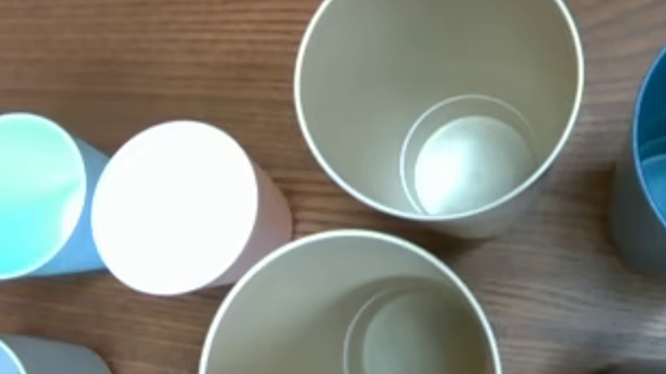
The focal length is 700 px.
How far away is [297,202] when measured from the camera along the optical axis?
0.396 metres

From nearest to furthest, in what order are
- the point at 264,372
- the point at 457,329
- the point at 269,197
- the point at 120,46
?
the point at 264,372 → the point at 269,197 → the point at 457,329 → the point at 120,46

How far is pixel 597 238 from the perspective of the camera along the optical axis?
1.144 feet

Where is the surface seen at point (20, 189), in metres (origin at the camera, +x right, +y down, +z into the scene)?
(-0.156, 0.001, 0.385)

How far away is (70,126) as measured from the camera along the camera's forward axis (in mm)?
442

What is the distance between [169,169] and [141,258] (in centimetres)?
4.0

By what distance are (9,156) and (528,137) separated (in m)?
0.260

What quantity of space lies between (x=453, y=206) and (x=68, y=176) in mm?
203

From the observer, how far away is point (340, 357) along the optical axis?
34.3cm

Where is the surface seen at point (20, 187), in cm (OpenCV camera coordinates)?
(-15.5, 0.0, 38.5)

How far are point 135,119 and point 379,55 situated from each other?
204 millimetres

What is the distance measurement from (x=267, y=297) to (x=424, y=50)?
127 millimetres

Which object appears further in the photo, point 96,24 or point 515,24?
point 96,24

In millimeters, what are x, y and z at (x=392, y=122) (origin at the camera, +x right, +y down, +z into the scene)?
(28, -30, 321)

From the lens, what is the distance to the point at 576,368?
341 millimetres

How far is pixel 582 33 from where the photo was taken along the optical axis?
37.0cm

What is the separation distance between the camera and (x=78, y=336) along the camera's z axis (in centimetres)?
41.6

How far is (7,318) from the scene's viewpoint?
0.429 meters

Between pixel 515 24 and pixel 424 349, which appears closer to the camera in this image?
pixel 515 24

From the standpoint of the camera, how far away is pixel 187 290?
1.020ft

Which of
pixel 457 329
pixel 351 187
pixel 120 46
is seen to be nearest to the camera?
pixel 351 187

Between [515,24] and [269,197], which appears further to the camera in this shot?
[269,197]

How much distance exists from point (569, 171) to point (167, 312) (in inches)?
9.12
